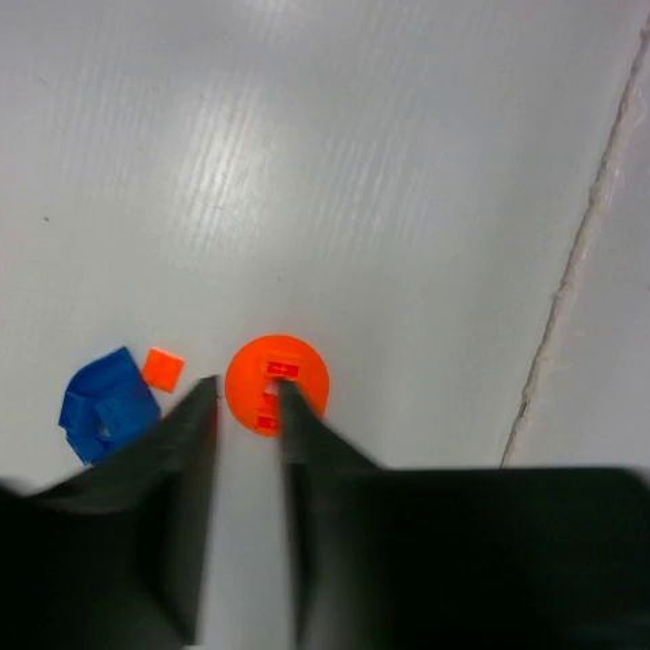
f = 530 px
Which sideways nudge to the small orange brick near (161, 371) is the risky one with the orange round lego near (272, 358) nearby, left or right from the camera's view?
Answer:
Right.
If the small orange brick near (161, 371) were knocked directly away from the orange round lego near (272, 358), would it slide toward the left or right edge of the picture?
Answer:
Left.
